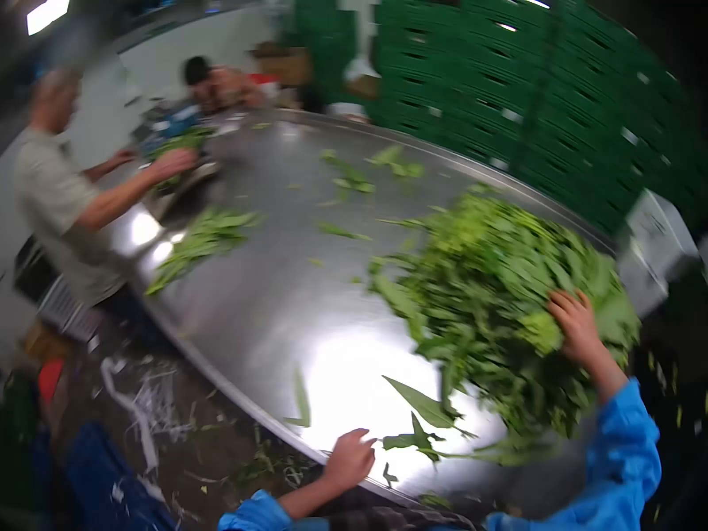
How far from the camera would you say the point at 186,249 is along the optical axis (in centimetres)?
74.6

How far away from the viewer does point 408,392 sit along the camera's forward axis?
53.5 cm

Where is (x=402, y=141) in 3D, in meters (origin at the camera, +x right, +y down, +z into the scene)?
(0.210, -0.518, 1.047)

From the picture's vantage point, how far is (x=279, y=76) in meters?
1.999

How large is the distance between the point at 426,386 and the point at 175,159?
37.30 inches

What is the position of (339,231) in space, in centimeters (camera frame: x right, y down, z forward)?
(-4.2, -9.9, 77.5)

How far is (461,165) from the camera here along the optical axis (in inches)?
37.34

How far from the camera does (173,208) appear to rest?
0.872 m

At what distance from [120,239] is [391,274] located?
5.664 ft

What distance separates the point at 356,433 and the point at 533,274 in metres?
0.457

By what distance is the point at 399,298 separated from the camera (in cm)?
64.9

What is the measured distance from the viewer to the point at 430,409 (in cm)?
50.3

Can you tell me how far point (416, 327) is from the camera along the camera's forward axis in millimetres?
609

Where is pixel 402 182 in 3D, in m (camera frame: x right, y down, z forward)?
(0.170, -0.288, 0.910)

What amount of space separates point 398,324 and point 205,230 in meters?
0.657

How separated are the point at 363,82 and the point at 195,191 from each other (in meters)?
2.150

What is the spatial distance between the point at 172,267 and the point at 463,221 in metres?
0.795

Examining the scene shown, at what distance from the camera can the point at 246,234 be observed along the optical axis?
2.530 ft
